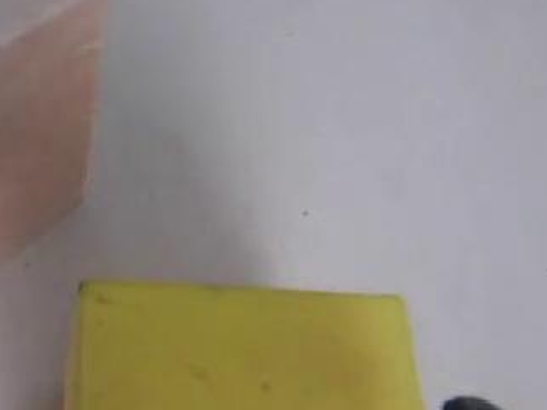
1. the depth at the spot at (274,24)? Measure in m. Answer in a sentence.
The depth is 0.272 m.
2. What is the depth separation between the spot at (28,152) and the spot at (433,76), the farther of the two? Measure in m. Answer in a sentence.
The gap is 0.103 m.
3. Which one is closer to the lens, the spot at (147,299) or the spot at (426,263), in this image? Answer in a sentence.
The spot at (147,299) is in front.
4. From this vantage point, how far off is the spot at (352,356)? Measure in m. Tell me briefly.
0.144 m, roughly.
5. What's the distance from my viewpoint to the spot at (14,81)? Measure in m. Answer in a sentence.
It's roughly 0.151 m from the lens.
